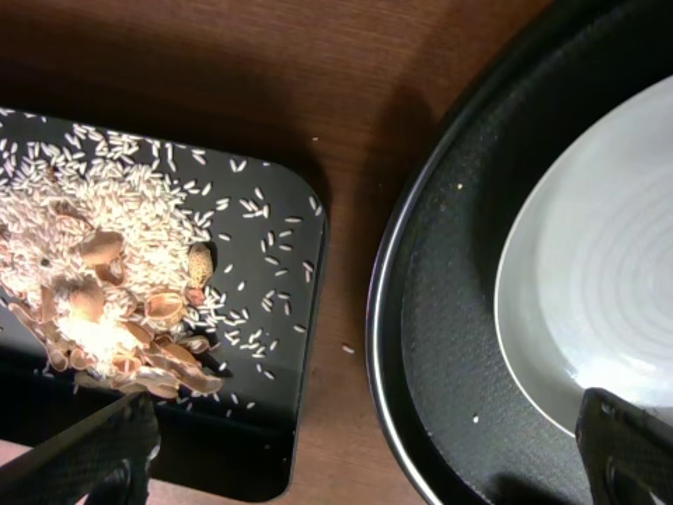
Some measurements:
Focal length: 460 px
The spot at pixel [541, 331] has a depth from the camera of 21.6 centimetres.
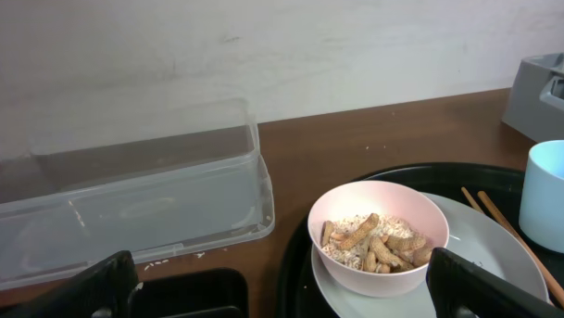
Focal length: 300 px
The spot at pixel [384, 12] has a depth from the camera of 54.4 centimetres.
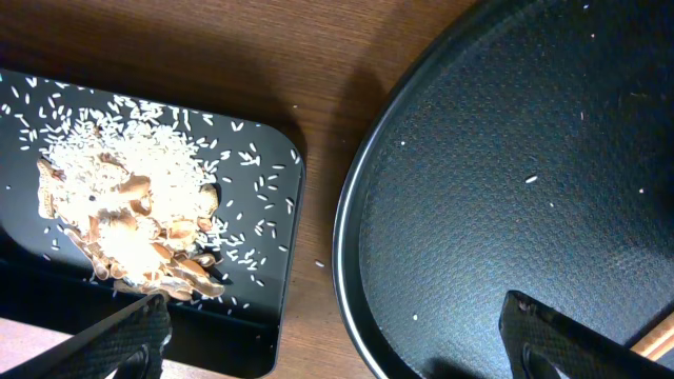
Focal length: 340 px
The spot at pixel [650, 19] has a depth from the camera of 16.4 centimetres.
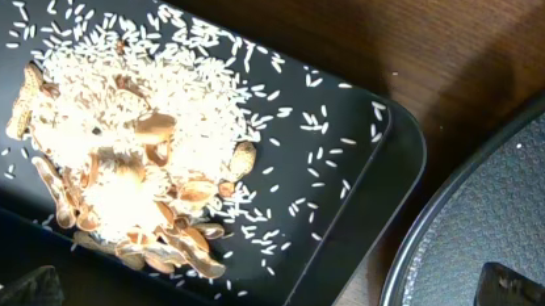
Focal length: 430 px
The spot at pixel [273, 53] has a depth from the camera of 20.2 centimetres.
